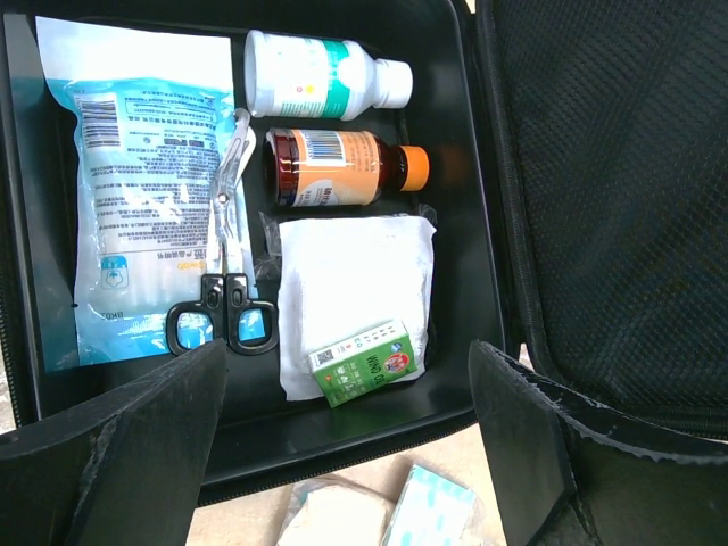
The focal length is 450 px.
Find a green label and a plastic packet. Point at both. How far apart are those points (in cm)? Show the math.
Green label: at (337, 99), depth ≈ 26.1 cm
Plastic packet: at (332, 512), depth ≈ 27.4 cm
Offset across the image ≈ 25.2 cm
Depth offset = 27.4 - 26.1 = 1.3 cm
Total distance = √(offset across the image² + depth offset²) = √(25.2² + 1.3²) = 25.2 cm
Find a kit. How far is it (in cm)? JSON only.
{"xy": [512, 110], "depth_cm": 24.3}
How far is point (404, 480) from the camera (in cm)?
30.3
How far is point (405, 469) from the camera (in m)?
0.30
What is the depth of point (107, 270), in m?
0.23
